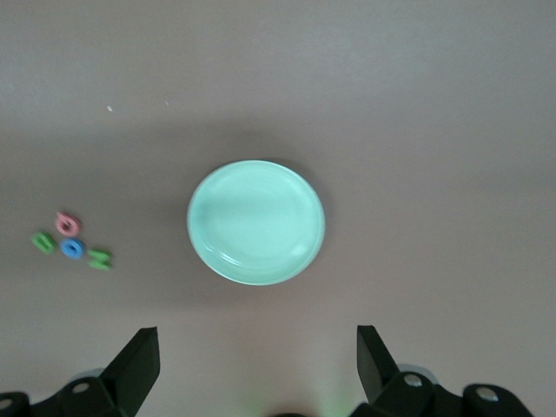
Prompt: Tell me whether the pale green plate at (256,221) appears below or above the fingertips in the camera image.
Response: above

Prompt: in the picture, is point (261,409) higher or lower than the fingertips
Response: lower

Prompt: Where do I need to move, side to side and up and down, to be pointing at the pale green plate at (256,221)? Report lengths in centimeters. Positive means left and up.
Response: [+2, +0]

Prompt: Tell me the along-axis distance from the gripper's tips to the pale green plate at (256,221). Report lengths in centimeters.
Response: 35

